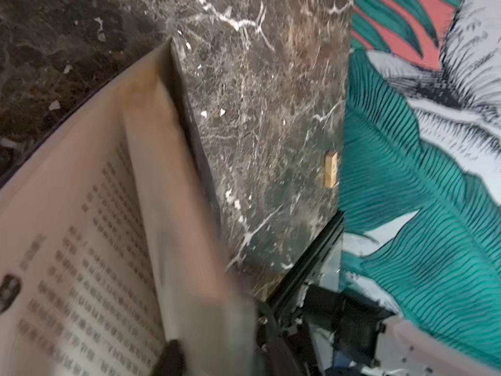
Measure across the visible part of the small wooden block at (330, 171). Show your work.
True size ≈ 6.6 cm
Edges: (330, 187), (331, 151)
Apparent size = sqrt((331 - 330)^2 + (187 - 151)^2) = 36 px
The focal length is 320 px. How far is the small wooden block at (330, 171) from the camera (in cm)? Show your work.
Depth = focal length * true size / apparent size = 320 * 6.6 / 36 = 58.7 cm
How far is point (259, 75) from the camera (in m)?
0.353
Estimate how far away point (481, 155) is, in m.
0.631
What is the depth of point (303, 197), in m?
0.535
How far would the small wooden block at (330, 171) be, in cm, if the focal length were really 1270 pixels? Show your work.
Depth = focal length * true size / apparent size = 1270 * 6.6 / 36 = 232.8 cm
